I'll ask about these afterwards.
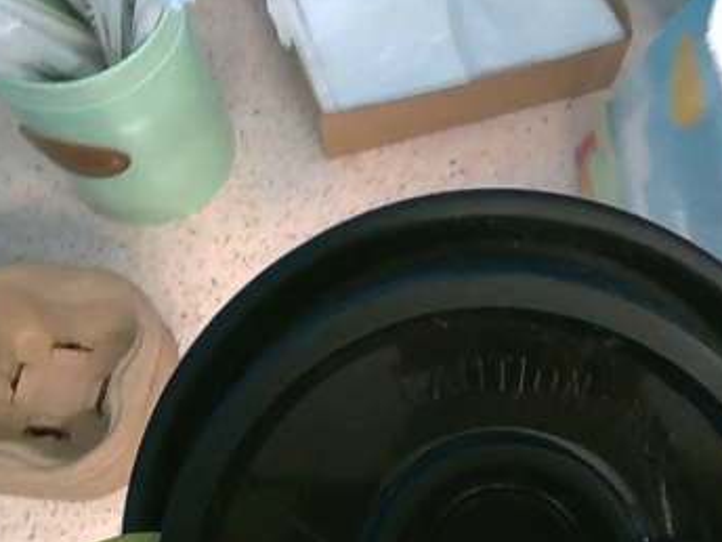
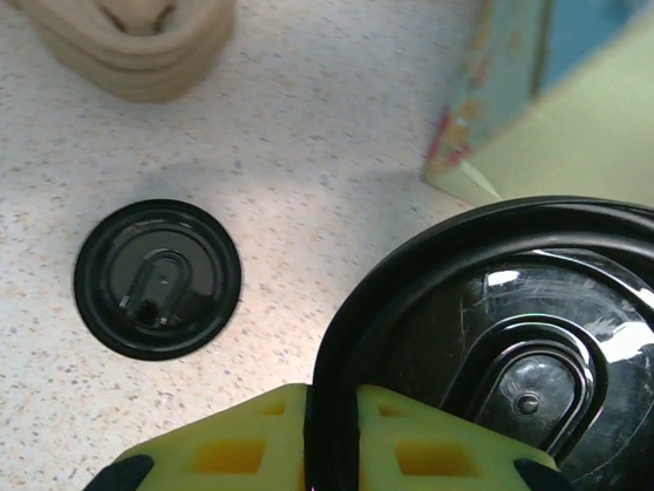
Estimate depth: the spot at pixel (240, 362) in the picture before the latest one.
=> 97 mm
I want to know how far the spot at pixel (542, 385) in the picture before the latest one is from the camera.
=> 83 mm
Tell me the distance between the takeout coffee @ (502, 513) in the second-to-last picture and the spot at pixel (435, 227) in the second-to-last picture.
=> 32 mm
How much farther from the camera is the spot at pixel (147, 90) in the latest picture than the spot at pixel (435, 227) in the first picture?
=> 173 mm
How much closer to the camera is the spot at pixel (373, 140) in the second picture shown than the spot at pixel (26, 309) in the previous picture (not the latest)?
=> 88 mm
